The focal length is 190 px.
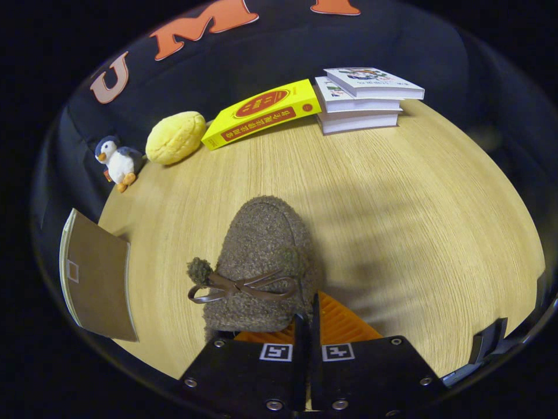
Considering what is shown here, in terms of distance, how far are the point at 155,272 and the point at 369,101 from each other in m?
0.49

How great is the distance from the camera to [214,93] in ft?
1.62

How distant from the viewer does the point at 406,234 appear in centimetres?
17.8

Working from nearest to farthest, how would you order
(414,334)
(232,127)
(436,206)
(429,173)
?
(414,334), (436,206), (429,173), (232,127)

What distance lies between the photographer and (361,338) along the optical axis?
0.07 meters

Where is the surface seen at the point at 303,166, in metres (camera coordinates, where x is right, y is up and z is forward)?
(0.037, 0.077, 0.286)

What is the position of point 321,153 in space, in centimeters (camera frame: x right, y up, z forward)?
(6.5, 10.4, 29.1)

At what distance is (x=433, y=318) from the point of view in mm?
112

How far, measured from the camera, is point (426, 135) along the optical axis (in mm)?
245

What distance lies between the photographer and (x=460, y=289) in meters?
0.12

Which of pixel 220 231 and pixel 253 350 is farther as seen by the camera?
pixel 220 231

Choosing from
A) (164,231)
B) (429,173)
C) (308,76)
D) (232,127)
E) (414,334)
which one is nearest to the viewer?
(414,334)

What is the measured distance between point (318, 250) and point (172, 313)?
240 millimetres

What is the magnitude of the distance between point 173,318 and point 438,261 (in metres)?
0.36

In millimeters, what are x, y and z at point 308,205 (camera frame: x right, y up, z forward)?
(37, 7, 242)

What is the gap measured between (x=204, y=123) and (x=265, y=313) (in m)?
0.49

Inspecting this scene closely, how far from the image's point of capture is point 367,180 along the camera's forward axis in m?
0.23

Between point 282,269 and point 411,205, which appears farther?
point 411,205

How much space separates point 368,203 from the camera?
0.707 ft

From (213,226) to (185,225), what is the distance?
0.216 ft

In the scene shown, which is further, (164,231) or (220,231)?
(164,231)

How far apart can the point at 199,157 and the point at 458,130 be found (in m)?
0.58

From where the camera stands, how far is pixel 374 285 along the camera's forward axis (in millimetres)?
160
